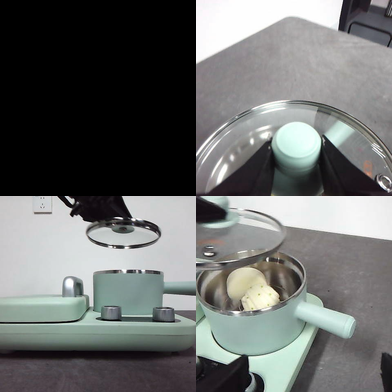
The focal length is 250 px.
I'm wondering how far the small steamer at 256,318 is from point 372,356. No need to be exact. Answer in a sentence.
The direct distance between point 372,356 and the small steamer at 256,318 works out to 220 mm.

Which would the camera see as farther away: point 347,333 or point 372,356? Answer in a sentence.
Depth comparison of point 347,333 and point 372,356: the farther is point 372,356.

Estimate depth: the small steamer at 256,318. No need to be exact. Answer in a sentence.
The small steamer at 256,318 sits 328 mm from the camera.

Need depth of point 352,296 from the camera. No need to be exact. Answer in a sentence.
Judging by eye, point 352,296 is 555 mm from the camera.

